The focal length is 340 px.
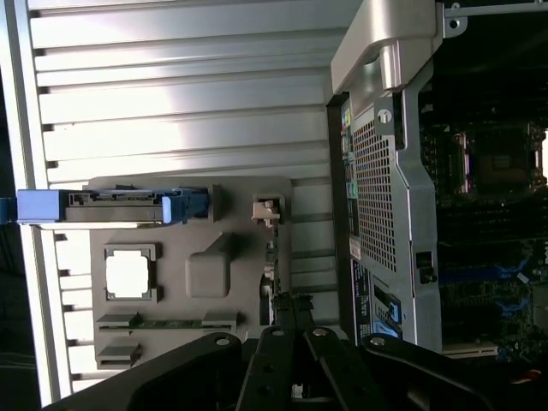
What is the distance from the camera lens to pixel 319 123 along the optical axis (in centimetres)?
36.5

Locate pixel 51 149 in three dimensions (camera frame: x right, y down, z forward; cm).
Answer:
(-24.2, -6.6, 36.5)

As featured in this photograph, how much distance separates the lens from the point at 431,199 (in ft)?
0.661

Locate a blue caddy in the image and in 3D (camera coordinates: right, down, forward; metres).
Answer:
[112, 204], at (-0.102, -0.004, 0.214)

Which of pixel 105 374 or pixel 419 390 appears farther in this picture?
pixel 105 374

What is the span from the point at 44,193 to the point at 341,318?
29.8 cm

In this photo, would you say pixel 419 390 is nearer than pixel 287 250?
Yes

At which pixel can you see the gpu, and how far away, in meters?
(270,257), 0.297 meters

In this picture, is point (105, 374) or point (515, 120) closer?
point (515, 120)

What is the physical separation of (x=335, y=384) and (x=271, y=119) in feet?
1.040

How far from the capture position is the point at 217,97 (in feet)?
1.190

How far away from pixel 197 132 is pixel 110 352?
0.825 ft

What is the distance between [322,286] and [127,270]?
0.210m

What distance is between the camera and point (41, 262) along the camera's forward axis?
1.215ft

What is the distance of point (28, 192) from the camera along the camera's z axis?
0.682 feet

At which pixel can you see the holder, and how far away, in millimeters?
(175, 282), 367 millimeters

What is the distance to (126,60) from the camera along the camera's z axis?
360 mm

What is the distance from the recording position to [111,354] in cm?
34.9

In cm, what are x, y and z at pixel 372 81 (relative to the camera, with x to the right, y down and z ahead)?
(7.1, -9.2, 24.1)

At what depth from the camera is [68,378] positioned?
379mm
